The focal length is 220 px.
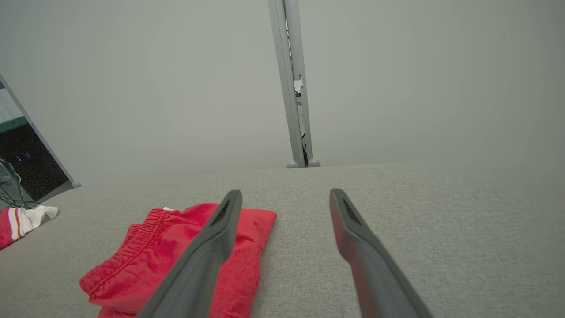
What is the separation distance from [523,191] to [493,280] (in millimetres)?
175

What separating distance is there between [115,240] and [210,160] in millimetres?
467

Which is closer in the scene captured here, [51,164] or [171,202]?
[171,202]

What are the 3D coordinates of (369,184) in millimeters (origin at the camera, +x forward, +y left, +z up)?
(336, -136, -41)

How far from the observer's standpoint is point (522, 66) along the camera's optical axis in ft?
1.610

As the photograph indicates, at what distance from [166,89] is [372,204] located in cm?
65.4

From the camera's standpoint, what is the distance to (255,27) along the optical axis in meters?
0.553

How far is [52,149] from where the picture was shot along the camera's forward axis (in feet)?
2.678

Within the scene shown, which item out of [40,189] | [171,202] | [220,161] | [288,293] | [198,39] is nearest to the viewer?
[288,293]

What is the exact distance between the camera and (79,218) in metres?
0.374

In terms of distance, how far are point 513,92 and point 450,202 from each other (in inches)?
19.66

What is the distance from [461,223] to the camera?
0.236 m

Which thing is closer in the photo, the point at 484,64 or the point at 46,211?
the point at 46,211

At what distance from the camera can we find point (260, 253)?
0.216 m

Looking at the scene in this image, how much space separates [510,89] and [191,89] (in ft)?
2.798

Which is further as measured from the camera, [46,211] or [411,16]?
[411,16]

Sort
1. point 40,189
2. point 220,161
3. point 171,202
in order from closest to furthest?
point 171,202, point 220,161, point 40,189

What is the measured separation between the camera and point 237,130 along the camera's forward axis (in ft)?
2.263

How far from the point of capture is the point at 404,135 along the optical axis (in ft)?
2.065

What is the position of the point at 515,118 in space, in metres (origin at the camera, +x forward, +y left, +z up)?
(0.549, -0.621, 0.105)

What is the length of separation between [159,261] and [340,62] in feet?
1.872

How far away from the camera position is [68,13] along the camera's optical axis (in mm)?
580

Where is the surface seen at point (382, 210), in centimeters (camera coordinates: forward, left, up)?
(27.4, -12.8, -6.7)
